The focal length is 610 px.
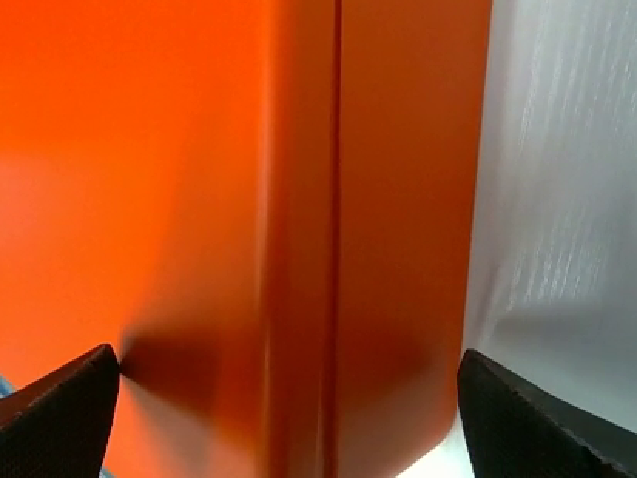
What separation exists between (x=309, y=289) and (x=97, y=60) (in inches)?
2.74

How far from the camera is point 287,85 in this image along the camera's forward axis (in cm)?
9.6

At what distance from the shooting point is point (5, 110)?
17.1 cm

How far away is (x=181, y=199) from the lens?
116 millimetres

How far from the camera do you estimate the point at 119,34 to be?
123 millimetres

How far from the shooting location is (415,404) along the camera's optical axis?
0.142m

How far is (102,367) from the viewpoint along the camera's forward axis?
0.130 m

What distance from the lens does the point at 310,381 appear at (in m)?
0.111

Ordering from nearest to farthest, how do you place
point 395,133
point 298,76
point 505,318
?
1. point 298,76
2. point 395,133
3. point 505,318

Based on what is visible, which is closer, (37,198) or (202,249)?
(202,249)

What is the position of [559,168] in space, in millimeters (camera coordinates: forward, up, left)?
(134, 15, -52)

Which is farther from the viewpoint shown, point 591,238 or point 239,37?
point 591,238

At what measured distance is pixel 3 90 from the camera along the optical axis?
0.169m

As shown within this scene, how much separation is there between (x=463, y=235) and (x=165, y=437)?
0.084 meters

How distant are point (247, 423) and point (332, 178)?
0.048 metres

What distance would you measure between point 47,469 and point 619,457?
0.295ft

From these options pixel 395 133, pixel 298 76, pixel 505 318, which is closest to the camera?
pixel 298 76

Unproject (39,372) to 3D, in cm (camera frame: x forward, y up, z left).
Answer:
(18.6, -4.2, 8.9)

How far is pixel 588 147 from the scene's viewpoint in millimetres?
129

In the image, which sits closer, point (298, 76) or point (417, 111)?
point (298, 76)

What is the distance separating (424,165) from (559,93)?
0.108ft

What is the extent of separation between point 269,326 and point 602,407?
3.26 inches

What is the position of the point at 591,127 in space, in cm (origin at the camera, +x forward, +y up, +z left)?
(12.8, 2.3, -5.6)
